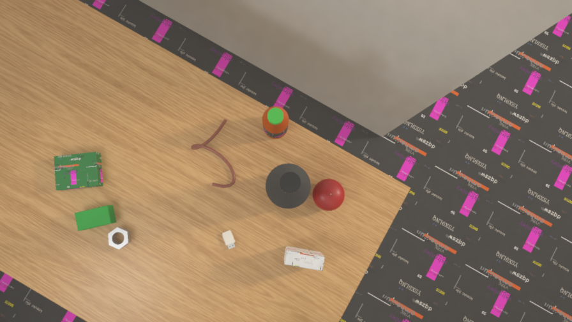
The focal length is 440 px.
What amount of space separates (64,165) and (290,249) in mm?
486

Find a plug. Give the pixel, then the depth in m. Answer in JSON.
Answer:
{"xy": [228, 239], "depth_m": 0.897}

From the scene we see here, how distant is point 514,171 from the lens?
5.921 feet

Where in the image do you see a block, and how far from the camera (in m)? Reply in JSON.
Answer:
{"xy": [95, 217], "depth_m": 0.872}

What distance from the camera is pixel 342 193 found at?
86.8cm

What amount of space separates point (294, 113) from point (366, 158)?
349 millimetres

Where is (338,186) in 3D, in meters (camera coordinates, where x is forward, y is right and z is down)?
(0.867, 0.104, 0.051)

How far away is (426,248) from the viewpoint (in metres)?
1.76

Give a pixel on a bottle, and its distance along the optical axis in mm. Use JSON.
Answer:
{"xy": [288, 186], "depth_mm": 617}

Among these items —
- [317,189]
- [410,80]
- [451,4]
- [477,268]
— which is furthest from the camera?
[477,268]

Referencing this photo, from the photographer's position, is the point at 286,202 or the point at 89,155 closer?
the point at 286,202

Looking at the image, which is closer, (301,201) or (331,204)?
(301,201)

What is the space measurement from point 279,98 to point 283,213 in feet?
3.20

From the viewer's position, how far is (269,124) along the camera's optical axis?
83.1 cm

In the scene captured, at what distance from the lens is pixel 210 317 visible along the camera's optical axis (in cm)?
88.7

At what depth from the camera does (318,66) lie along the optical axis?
4.703ft

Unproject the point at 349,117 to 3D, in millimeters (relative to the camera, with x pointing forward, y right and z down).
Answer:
(1802, 262, -178)

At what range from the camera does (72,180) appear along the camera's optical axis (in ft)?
2.90

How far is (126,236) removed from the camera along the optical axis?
0.88 meters

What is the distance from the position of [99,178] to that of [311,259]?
0.46m
